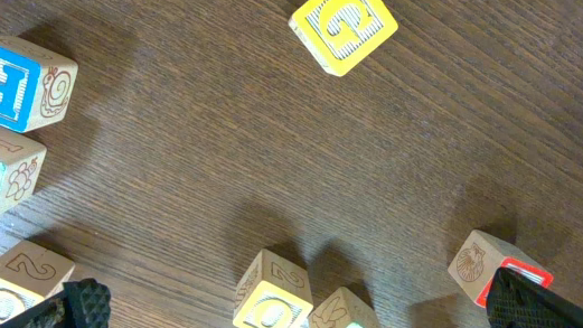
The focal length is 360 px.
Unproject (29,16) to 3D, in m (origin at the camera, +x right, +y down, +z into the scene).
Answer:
(-0.117, -0.066, 0.161)

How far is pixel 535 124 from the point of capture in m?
0.189

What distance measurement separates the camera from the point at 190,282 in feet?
0.670

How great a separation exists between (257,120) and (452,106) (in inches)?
3.86

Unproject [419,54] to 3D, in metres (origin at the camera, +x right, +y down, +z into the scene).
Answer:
(0.061, -0.053, 0.176)

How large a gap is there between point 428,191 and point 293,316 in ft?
0.314

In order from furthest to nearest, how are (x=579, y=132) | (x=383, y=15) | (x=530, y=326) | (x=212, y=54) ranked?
(x=579, y=132) → (x=212, y=54) → (x=383, y=15) → (x=530, y=326)

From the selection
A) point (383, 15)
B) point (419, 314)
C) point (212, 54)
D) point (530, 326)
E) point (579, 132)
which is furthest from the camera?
point (419, 314)

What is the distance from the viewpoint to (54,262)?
7.37 inches

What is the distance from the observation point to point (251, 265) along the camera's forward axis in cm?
19.8

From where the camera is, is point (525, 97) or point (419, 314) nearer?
point (525, 97)

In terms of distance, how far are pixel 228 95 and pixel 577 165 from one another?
0.624 feet

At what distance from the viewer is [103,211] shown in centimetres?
18.9

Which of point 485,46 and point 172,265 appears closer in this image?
point 485,46

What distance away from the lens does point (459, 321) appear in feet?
0.730

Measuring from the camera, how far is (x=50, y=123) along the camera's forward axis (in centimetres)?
17.6

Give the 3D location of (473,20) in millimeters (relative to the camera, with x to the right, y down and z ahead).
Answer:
(86, -68, 173)

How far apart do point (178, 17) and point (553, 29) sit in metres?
0.178

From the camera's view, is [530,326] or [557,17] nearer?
[530,326]

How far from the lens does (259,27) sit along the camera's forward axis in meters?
0.168

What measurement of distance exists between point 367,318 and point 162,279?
4.57 inches

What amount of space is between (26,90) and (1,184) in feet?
0.144

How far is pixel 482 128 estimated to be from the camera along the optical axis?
188mm
